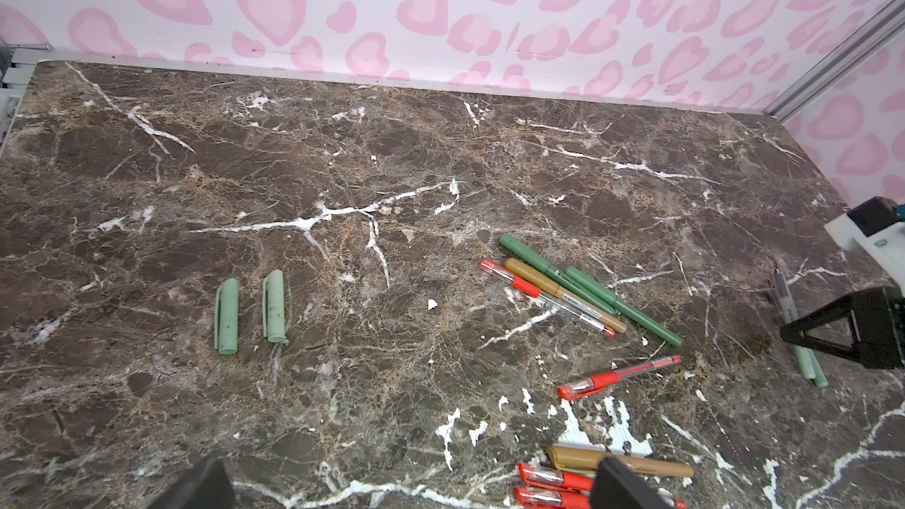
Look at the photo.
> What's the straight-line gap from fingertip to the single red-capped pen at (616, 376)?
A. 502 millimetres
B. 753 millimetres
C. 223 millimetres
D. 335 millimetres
D. 335 millimetres
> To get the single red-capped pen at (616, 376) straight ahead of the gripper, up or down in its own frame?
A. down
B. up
A. down
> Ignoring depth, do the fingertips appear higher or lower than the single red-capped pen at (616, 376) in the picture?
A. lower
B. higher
A. lower
